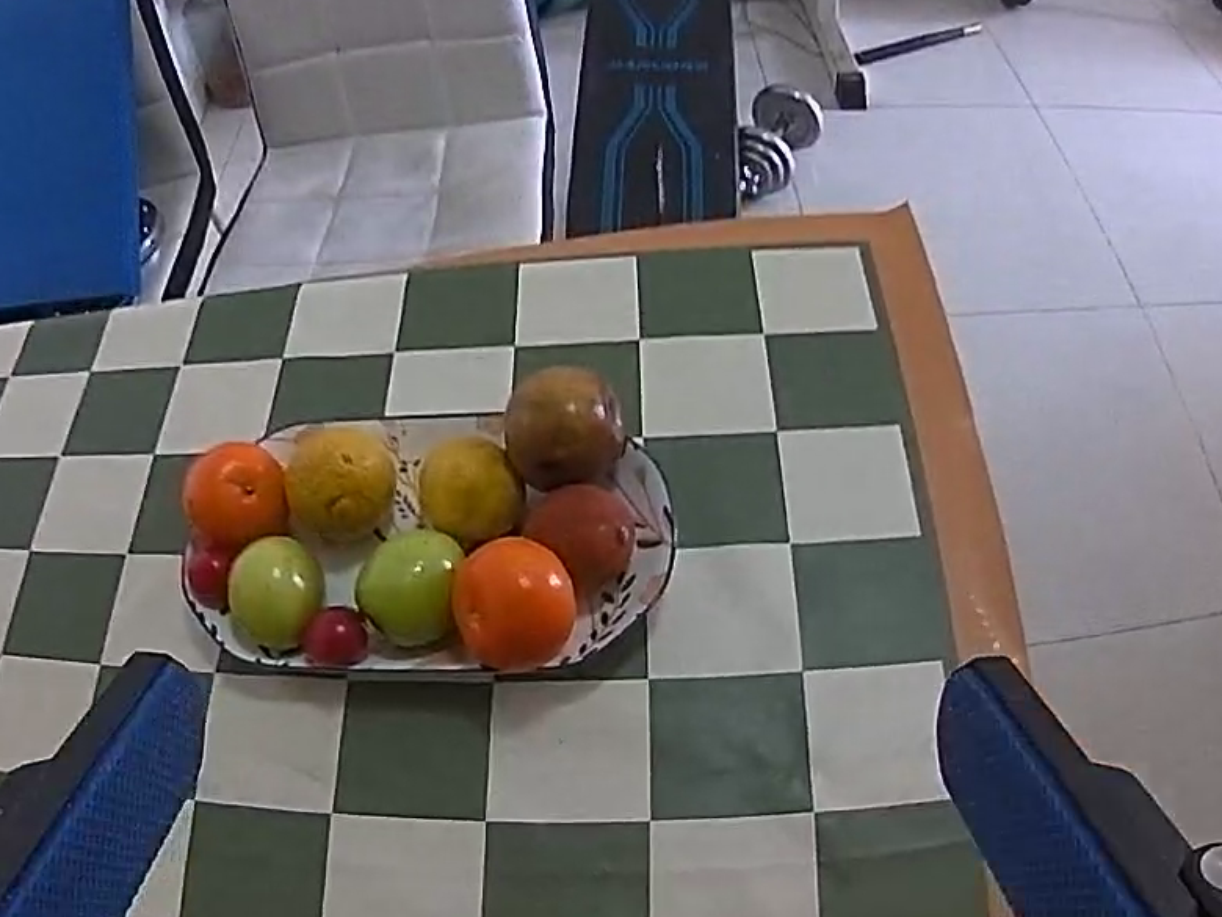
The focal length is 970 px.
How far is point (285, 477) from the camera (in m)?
0.516
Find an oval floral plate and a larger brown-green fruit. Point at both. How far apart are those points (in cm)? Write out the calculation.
Oval floral plate: pixel (613, 615), depth ≈ 48.7 cm
Larger brown-green fruit: pixel (560, 416), depth ≈ 49.4 cm
Gap across the image ≈ 10.6 cm
Depth gap = 49.4 - 48.7 = 0.7 cm
Straight-line distance = √(gap across the image² + depth gap²) = √(10.6² + 0.7²) = 10.6 cm
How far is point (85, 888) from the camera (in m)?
0.081
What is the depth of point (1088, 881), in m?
0.074
